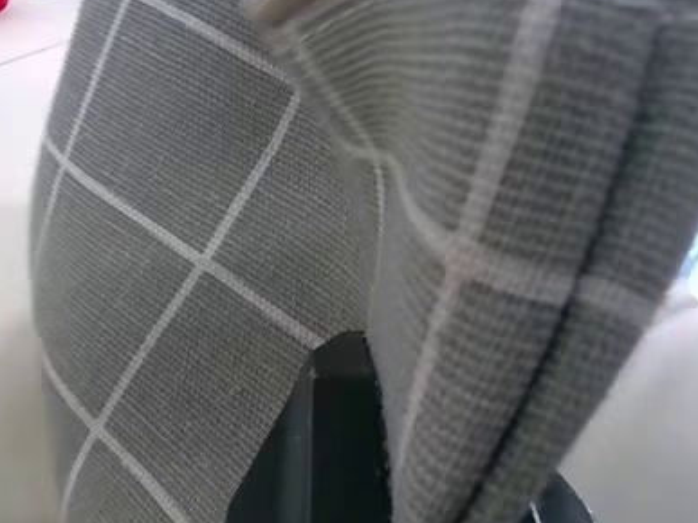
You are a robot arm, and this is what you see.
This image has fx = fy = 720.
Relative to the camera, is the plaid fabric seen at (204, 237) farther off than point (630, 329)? Yes.
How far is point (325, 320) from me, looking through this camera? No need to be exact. 97 mm.
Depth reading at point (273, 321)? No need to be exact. 100 mm.
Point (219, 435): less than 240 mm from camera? Yes.
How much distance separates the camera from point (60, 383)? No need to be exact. 124 mm.
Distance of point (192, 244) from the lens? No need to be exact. 109 mm.
